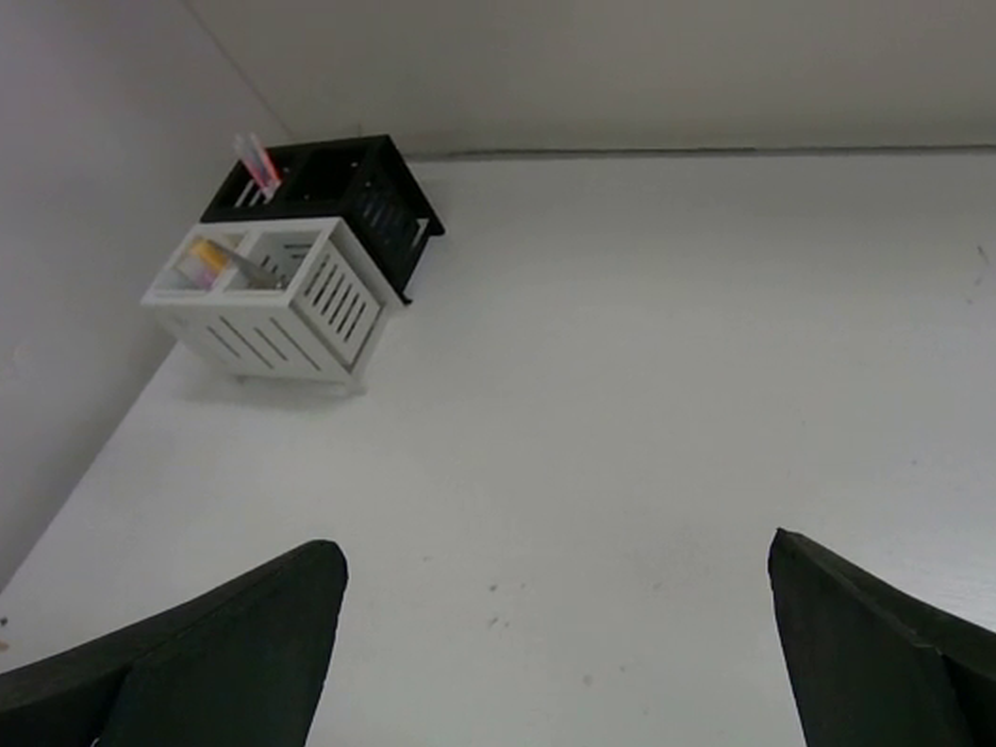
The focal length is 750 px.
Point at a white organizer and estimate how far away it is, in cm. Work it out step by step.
Location: (315, 327)
Edges: (155, 281), (393, 309)
Apparent size = √((393 - 155)² + (309 - 281)²) = 240 px
True size ≈ 22.3 cm
Depth = focal length × true size / apparent size = 750 × 22.3 / 240 = 69.7 cm
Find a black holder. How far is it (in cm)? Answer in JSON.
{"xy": [357, 182], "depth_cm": 70.0}
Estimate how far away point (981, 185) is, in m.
0.638
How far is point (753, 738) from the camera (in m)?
0.468
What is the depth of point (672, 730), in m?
0.486
